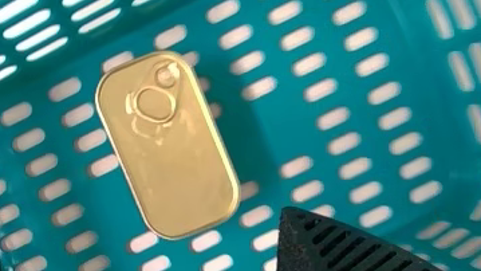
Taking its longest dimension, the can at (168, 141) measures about 10.1 centimetres.
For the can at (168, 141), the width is 5.7 centimetres.
